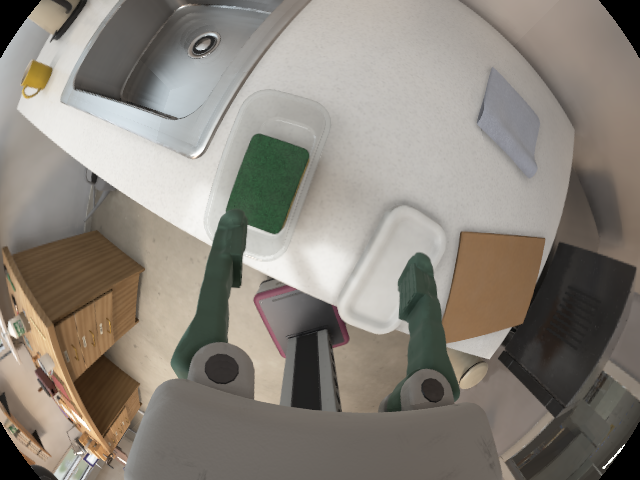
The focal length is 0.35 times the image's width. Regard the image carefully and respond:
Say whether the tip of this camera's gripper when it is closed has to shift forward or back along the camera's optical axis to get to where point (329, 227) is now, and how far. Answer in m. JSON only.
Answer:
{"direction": "forward", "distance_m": 0.128}

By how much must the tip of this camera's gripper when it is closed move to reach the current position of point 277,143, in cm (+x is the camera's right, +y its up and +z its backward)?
(-4.9, 10.4, -7.2)

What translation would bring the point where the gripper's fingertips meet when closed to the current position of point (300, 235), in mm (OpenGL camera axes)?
(-29, 12, -129)

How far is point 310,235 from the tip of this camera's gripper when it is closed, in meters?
0.131

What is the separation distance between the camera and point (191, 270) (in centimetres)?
120.2

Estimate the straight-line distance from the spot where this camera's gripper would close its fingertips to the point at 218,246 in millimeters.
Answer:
66

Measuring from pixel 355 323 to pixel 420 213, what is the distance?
0.530 feet

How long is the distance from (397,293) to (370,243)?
78 millimetres

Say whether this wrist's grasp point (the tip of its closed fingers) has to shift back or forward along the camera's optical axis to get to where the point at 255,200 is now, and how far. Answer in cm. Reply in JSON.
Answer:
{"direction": "forward", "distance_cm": 8.3}

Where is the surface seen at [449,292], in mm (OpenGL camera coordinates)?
(194, -79, -287)

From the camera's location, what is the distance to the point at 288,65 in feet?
0.720

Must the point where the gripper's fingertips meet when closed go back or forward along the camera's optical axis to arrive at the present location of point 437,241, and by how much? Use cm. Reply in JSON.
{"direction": "forward", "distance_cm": 12.3}

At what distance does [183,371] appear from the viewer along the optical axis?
0.046 metres

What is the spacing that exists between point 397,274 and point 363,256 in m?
0.051

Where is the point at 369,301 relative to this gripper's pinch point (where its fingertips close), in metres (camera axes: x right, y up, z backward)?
(0.058, -0.072, -0.136)

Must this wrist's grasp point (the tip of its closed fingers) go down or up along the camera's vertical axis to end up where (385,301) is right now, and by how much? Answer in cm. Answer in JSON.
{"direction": "down", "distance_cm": 7.4}

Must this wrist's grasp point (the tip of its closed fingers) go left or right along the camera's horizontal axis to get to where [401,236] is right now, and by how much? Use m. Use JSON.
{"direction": "right", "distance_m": 0.093}

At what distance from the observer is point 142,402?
4.925 ft

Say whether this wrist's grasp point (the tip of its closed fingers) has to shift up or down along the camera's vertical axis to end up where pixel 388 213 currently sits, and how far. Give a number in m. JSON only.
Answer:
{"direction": "up", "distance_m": 0.038}

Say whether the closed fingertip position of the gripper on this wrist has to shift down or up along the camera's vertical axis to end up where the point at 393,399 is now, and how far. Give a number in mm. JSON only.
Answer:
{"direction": "down", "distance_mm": 49}
